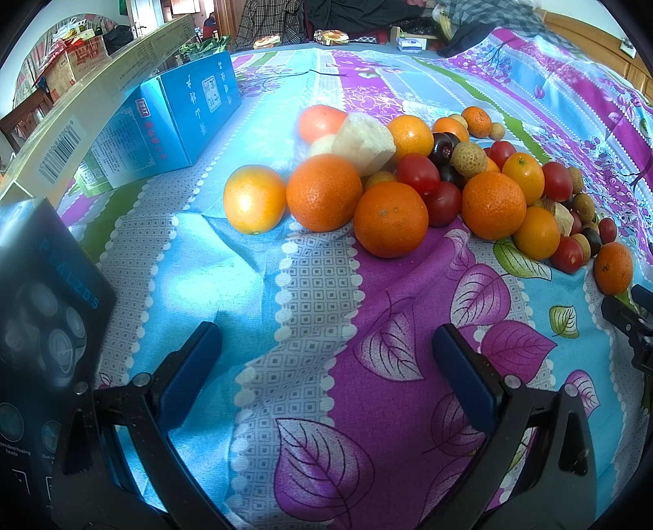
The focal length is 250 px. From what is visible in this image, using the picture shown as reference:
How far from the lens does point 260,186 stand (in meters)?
0.12

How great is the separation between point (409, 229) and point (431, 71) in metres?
0.56

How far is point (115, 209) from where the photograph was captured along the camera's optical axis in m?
0.15

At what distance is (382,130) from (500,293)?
11.5cm

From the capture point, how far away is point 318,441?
7.3cm

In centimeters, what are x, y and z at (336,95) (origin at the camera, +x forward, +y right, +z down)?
(27.2, 1.9, -21.0)

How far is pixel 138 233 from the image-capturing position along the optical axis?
13.2 centimetres

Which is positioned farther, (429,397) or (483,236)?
(483,236)

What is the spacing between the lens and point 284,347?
9.4 centimetres

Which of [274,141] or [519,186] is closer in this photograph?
[519,186]

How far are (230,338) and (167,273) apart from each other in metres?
0.05

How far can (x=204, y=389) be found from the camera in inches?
3.28

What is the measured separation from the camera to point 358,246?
131 mm

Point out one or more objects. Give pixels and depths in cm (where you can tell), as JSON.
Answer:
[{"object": "long pale box", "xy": [89, 109]}, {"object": "blue carton", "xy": [179, 122], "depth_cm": 14.9}, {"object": "dark shaver box", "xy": [37, 310]}, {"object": "flowered cloth", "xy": [309, 285], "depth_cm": 11.5}]

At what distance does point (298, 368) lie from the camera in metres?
0.09

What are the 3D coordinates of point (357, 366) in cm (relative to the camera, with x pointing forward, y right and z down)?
(9.2, 1.4, 4.2)

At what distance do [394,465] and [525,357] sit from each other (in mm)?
81

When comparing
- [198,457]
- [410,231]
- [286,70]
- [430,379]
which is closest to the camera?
[198,457]
